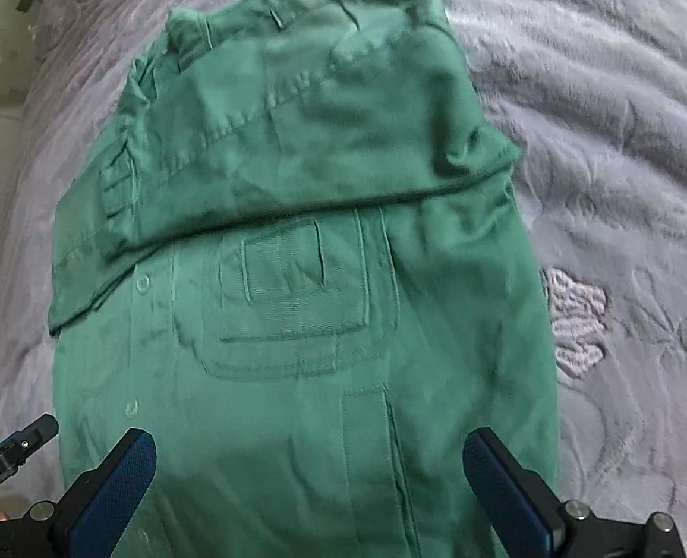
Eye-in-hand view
**Is it pixel (x=238, y=71) or pixel (x=578, y=123) that's farther from the camera?**
Pixel (x=238, y=71).

**Calculate the distance from pixel (x=238, y=71) to pixel (x=470, y=462). (in mm)**
Estimated: 300 mm.

**Please determine whether pixel (x=470, y=462) is closer to the camera than pixel (x=426, y=476).**
yes

**Tell me how far into the scene pixel (x=415, y=445) sits, measured from the camera. (in mm)**
It's roughly 147 mm from the lens.

**Work out how far pixel (x=196, y=372) is from the camera's viewpoint. (in mm)**
Maybe 228 mm.

**quick q: pixel (x=189, y=506) under 80 mm from the cam?**
no

